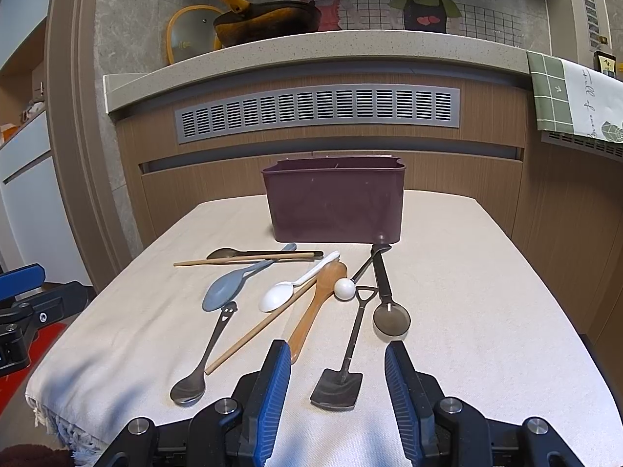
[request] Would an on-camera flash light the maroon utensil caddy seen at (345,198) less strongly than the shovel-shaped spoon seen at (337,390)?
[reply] yes
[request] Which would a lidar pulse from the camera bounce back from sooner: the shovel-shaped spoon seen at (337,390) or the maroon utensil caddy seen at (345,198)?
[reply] the shovel-shaped spoon
